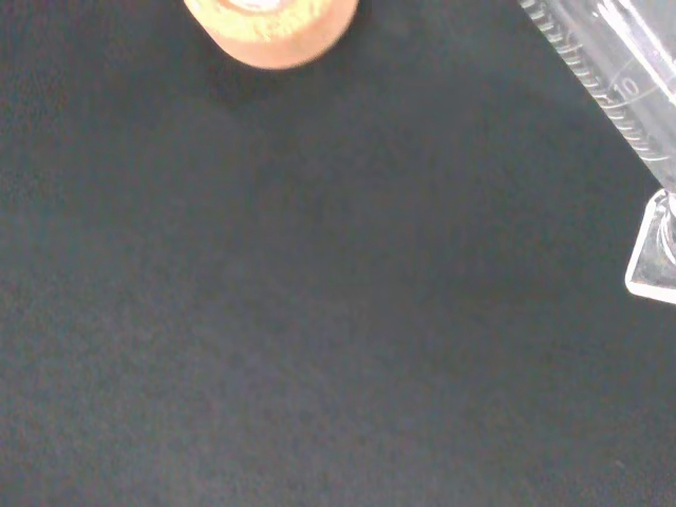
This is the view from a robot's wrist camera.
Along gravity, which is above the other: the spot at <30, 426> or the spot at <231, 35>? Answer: spot at <231, 35>
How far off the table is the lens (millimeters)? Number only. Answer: 289
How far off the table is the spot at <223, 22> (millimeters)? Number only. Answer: 33
